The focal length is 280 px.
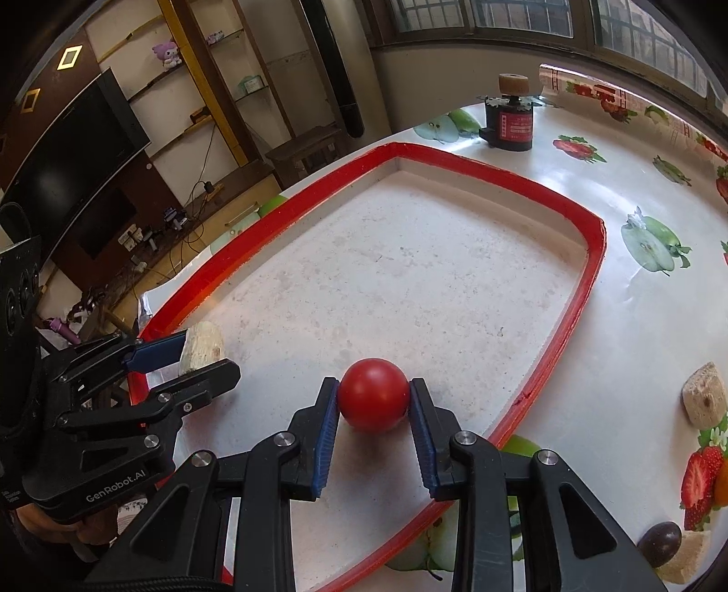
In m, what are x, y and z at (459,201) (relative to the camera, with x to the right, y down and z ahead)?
(0.071, -0.090, 0.204)

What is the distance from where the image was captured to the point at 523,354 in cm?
13.0

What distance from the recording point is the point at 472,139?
27.7 centimetres

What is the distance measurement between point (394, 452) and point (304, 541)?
0.066 metres

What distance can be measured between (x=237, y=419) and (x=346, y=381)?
8.3 cm

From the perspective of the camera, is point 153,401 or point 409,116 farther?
point 409,116

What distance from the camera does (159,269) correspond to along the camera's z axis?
129.1 centimetres

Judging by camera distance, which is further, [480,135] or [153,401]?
[480,135]

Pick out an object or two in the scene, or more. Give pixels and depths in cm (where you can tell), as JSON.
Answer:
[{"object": "pale chunk", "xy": [199, 345], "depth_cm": 14.1}, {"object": "round red fruit", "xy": [373, 394], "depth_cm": 10.2}, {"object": "dark plum", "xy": [659, 542]}]

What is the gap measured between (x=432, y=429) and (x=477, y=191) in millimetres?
195

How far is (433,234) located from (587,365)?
0.435 ft

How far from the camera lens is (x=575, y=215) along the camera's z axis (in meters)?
0.148

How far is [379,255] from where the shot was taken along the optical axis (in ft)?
0.616

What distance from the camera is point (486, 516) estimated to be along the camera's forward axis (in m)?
0.046

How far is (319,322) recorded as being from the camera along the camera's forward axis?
16.7cm

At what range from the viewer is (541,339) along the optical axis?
0.131m

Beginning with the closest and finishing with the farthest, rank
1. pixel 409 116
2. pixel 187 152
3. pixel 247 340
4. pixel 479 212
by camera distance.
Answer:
1. pixel 247 340
2. pixel 479 212
3. pixel 187 152
4. pixel 409 116

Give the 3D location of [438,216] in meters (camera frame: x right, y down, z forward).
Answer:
(0.051, -0.074, 0.199)
